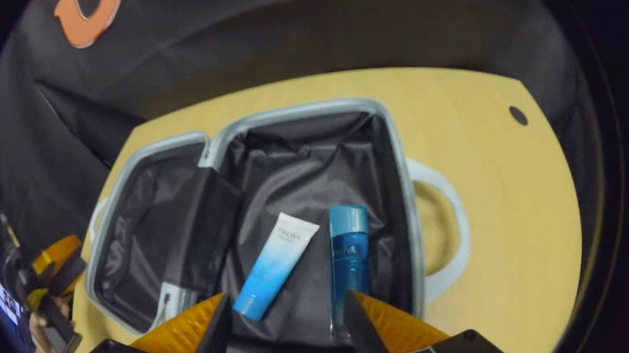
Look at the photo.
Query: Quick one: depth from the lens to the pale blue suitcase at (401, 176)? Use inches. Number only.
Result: 8.6
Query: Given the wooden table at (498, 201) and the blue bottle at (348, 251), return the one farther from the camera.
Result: wooden table
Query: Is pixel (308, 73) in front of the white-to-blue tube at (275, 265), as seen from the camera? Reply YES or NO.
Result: NO
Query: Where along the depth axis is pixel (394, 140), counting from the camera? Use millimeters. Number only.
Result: 238
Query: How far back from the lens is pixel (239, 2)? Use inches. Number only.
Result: 12.4
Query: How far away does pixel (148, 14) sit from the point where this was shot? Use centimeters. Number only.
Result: 31.5
